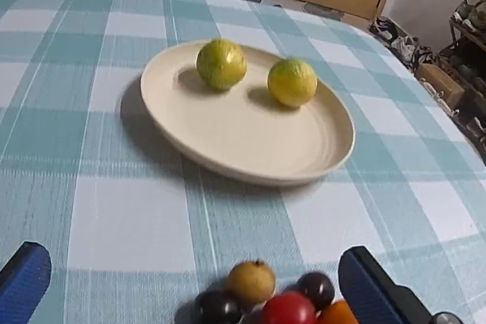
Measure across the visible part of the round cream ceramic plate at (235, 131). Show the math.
Actual size ~ 19.5 cm
Edge pixels: (142, 75), (350, 152)
Apparent size = sqrt((350 - 142)**2 + (152 - 75)**2) = 222 px
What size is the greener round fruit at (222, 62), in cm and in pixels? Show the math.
Actual size ~ 4.7 cm
Edge pixels: (201, 78), (241, 49)
Apparent size = sqrt((241 - 201)**2 + (78 - 49)**2) = 49 px
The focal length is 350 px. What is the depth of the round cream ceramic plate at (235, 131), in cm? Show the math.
Depth = focal length * actual size / apparent size = 350 * 19.5 / 222 = 30.7 cm
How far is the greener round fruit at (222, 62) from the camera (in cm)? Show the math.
Depth = focal length * actual size / apparent size = 350 * 4.7 / 49 = 33.6 cm
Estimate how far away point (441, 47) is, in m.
1.79
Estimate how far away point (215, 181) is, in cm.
25.8
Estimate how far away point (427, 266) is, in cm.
22.6
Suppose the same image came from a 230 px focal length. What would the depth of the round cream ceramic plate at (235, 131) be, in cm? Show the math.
Depth = focal length * actual size / apparent size = 230 * 19.5 / 222 = 20.2 cm
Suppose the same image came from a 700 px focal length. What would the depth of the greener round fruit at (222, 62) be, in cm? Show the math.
Depth = focal length * actual size / apparent size = 700 * 4.7 / 49 = 67.1 cm
